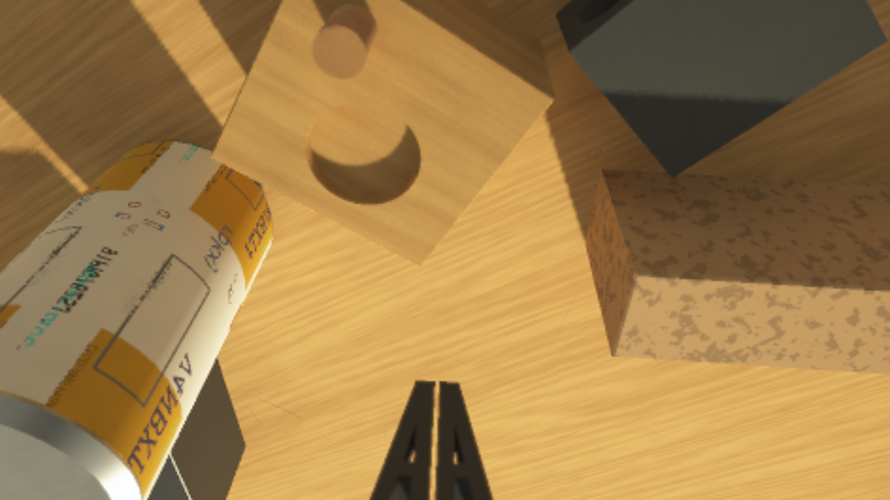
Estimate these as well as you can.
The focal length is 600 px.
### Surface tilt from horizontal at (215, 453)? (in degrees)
90 degrees

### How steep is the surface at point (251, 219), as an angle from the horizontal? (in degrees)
90 degrees

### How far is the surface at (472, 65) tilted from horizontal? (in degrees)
0 degrees

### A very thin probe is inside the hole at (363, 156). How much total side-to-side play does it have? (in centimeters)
3.3 cm

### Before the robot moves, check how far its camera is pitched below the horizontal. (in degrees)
53 degrees

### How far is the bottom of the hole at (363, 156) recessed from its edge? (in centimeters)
0.6 cm

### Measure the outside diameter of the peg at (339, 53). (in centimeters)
1.2 cm

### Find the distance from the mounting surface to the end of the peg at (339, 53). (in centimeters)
1.8 cm

